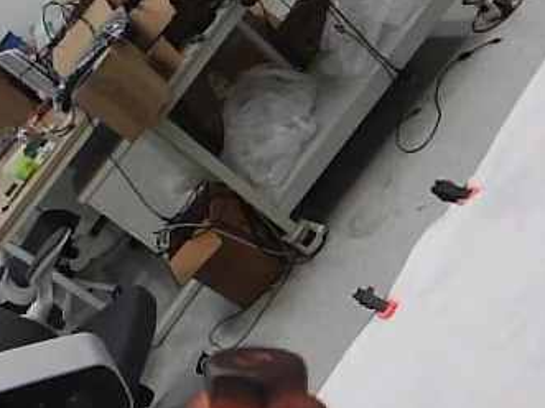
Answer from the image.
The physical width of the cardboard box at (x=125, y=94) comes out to 224 millimetres.
